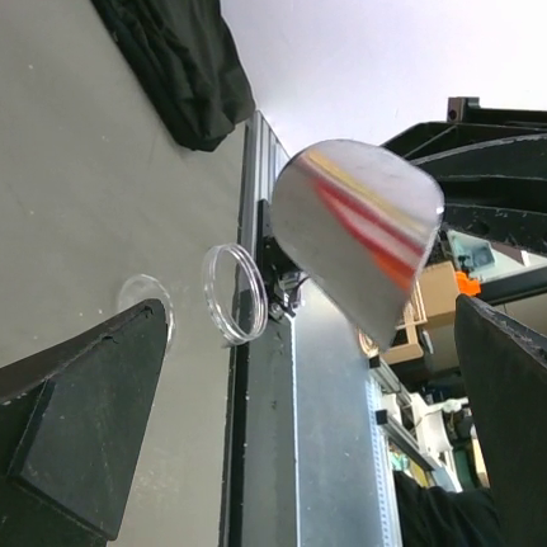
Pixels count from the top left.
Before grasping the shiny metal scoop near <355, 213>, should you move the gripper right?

yes

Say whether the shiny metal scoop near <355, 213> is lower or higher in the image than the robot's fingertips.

higher

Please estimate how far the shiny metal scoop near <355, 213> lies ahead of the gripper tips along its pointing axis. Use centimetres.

~2.7 cm

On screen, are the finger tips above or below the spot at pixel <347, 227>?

below

